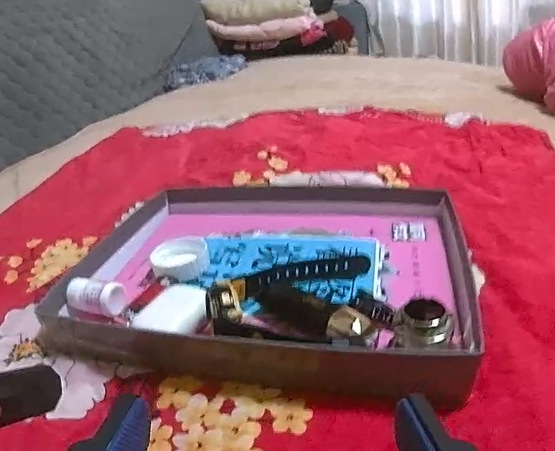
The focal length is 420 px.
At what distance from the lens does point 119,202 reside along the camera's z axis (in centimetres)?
51.6

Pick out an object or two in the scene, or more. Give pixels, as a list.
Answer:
- blurry book [291, 258]

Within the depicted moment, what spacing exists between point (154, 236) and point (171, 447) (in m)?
0.253

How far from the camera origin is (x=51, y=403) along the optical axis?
0.432 feet

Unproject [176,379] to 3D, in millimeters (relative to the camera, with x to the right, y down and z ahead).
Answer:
(-66, 98, 251)

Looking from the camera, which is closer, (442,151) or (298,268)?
(298,268)

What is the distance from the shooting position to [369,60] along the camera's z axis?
5.278 feet

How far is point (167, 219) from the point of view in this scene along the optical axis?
45.5cm

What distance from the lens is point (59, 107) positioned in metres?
0.976

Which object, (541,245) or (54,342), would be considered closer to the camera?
(54,342)

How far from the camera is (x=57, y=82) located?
97.1 centimetres

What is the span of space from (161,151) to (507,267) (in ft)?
1.832

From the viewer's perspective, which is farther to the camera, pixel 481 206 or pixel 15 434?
pixel 481 206

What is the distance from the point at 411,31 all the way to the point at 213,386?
284.9 centimetres

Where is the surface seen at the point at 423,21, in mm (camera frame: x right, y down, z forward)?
(963, -1405, 2462)

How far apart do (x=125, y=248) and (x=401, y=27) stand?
8.949 feet

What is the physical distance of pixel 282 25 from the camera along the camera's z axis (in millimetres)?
1827

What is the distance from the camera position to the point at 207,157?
2.020 feet
